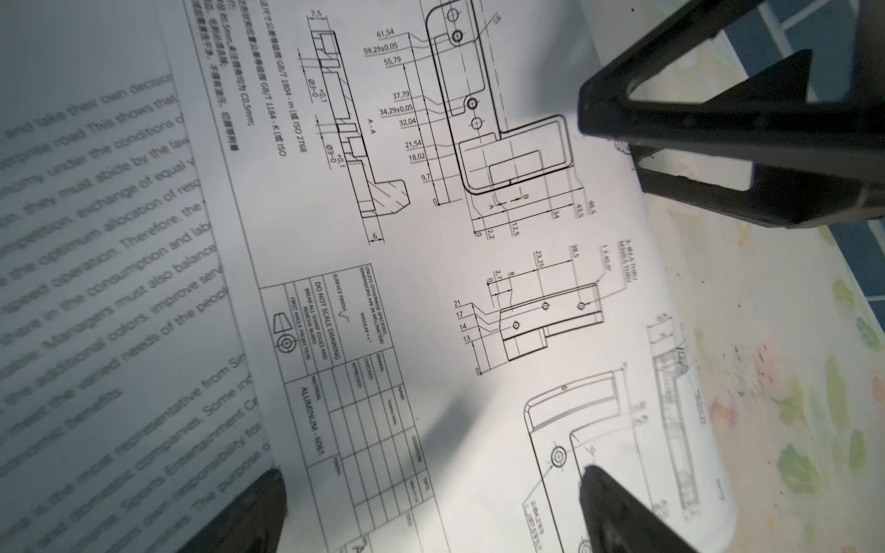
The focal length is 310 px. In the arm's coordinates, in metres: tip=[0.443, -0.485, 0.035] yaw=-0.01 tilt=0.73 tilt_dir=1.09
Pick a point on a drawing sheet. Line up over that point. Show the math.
Drawing sheet: at (478, 240)
Where the gripper would land: (408, 460)
Offset right in the picture ≈ 0.029 m
Offset up in the picture ≈ 0.079 m
Picture right, in the arm's axes = (cos(yaw), sin(yaw)) = (cos(-0.01), sin(-0.01)) = (1.000, -0.010)
Picture up, in the arm's axes = (-sin(yaw), cos(yaw)) = (0.010, 1.000)
Move = offset right × picture right + offset up × picture up = 0.029 × (1.000, -0.010) + 0.079 × (0.010, 1.000) = (0.030, 0.079) m
Goal = tip + move = (0.443, -0.485) + (0.030, 0.079) = (0.473, -0.406) m
Length of the move = √(0.030² + 0.079²) = 0.085 m
Lined up to begin with (within 0.02 m)? 0.085 ≥ 0.02, so no
